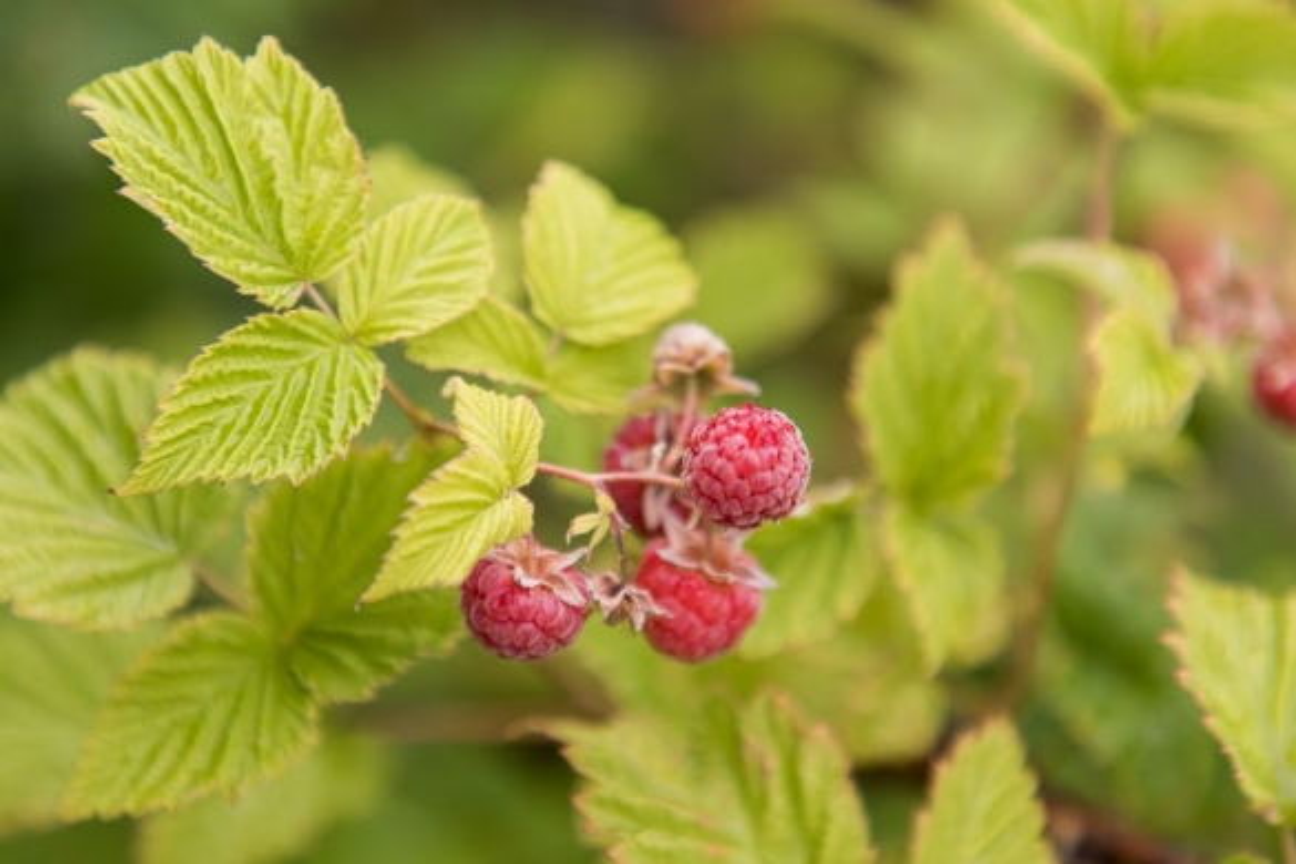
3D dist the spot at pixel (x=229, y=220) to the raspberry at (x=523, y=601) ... 6.0 cm.
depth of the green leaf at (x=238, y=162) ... 24.8 cm.
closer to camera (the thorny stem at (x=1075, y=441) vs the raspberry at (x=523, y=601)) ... The raspberry.
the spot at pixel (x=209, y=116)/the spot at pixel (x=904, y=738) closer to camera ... The spot at pixel (x=209, y=116).
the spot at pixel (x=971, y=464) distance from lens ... 30.8 cm.
